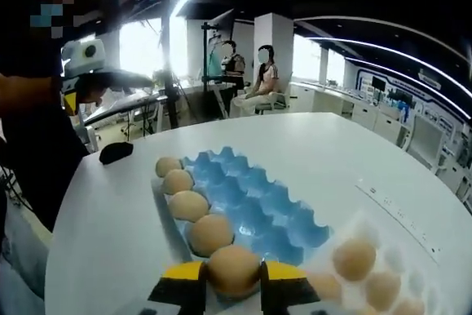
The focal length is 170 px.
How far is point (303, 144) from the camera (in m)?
0.414
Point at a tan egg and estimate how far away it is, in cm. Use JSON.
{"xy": [211, 233], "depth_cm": 14.2}
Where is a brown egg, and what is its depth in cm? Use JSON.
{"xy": [233, 266], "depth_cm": 9.9}
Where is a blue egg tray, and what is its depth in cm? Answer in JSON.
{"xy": [273, 225], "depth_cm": 16.6}
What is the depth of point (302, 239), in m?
0.162
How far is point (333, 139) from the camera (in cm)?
45.6
